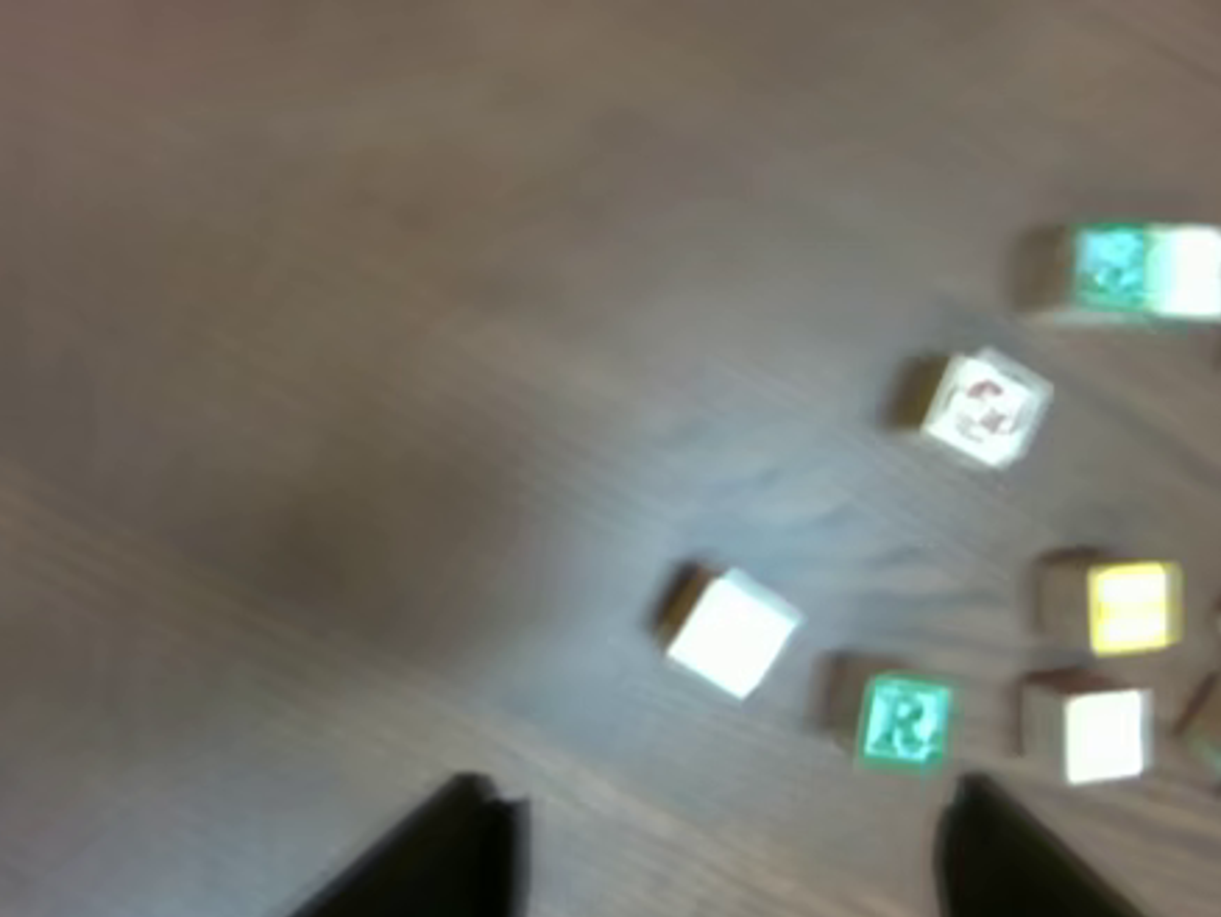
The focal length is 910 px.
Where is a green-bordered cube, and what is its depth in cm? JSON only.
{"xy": [1122, 274], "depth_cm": 30.8}
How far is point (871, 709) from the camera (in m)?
0.300
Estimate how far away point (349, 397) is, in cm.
29.1
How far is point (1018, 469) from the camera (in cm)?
33.9
